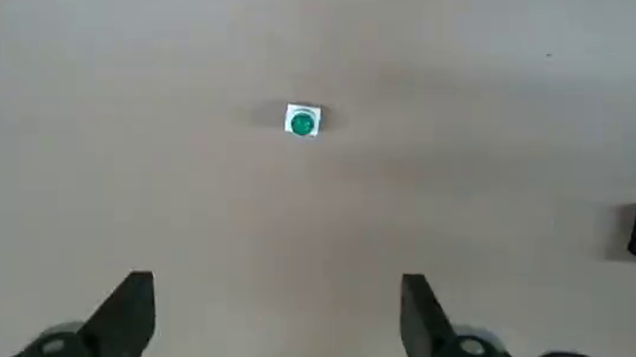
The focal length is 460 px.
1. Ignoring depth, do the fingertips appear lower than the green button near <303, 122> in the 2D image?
yes
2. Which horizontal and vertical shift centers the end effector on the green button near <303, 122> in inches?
0.1 in right / 0.9 in up
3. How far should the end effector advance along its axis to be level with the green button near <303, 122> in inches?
about 13.2 in
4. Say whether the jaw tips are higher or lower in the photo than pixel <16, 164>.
lower
